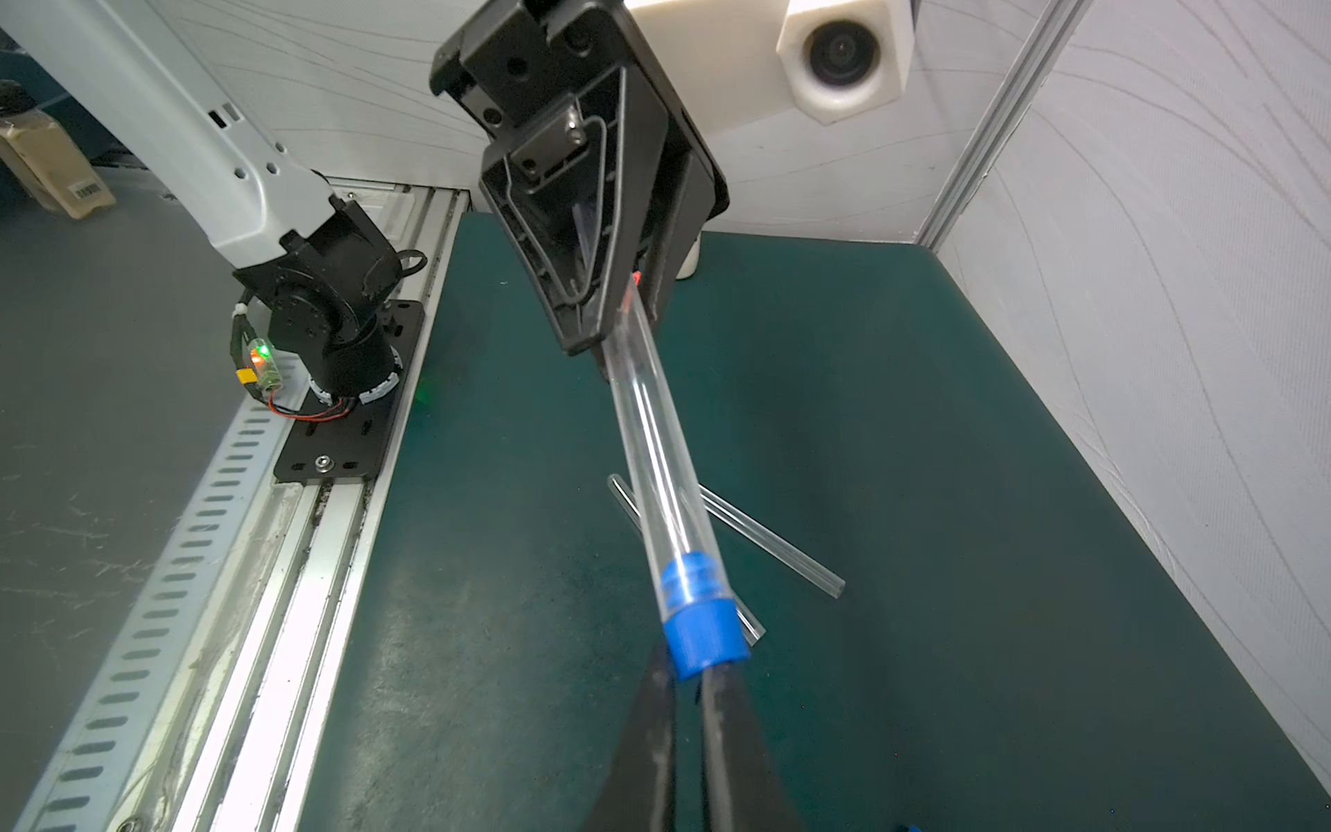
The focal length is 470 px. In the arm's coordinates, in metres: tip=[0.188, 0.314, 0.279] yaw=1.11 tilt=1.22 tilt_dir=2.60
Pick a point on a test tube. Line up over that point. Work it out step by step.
Test tube: at (695, 599)
Spot straight below the gripper: (684, 672)
Gap right in the picture ~ 0.000 m
Gap up in the picture ~ 0.009 m
Picture right, in the arm's axes = (cos(yaw), sin(yaw)) = (cos(1.11), sin(1.11)) = (0.445, 0.896)
Picture up, in the arm's axes = (-sin(yaw), cos(yaw)) = (-0.896, 0.445)
Move = gap right * picture right + gap up * picture up = 0.000 * (0.445, 0.896) + 0.009 * (-0.896, 0.445) = (-0.008, 0.004) m
Goal = tip + move = (0.188, 0.314) + (-0.008, 0.004) = (0.180, 0.318) m
Distance to move = sqrt((-0.008)**2 + 0.004**2) = 0.009 m
Lined up before the move (within 0.02 m)? 0.009 < 0.02, so yes
